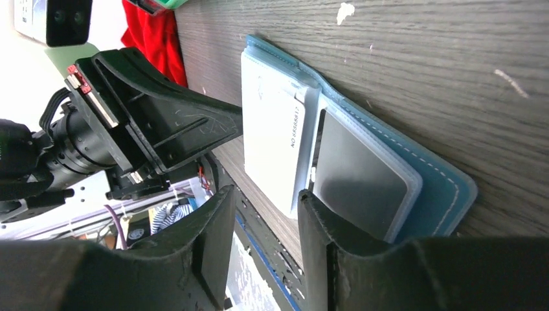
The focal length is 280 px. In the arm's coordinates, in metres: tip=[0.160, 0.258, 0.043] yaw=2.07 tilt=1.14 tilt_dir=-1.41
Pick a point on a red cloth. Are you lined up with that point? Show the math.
Red cloth: at (151, 32)
Going straight down, the gripper lands at: (296, 183)
Gap right in the picture ~ -0.350 m
Gap up in the picture ~ 0.036 m
Picture right, in the arm's axes = (cos(yaw), sin(yaw)) = (cos(2.07), sin(2.07)) = (-0.479, 0.878)
Picture up, in the arm's axes = (-sin(yaw), cos(yaw)) = (-0.878, -0.479)
Move = gap right * picture right + gap up * picture up = -0.350 * (-0.479, 0.878) + 0.036 * (-0.878, -0.479) = (0.136, -0.325) m
New position = tip + move = (0.160, 0.258) + (0.136, -0.325) = (0.296, -0.067) m
Distance to move = sqrt(0.136**2 + (-0.325)**2) = 0.352 m
Lined up (within 0.02 m)? 0.352 >= 0.02, so no
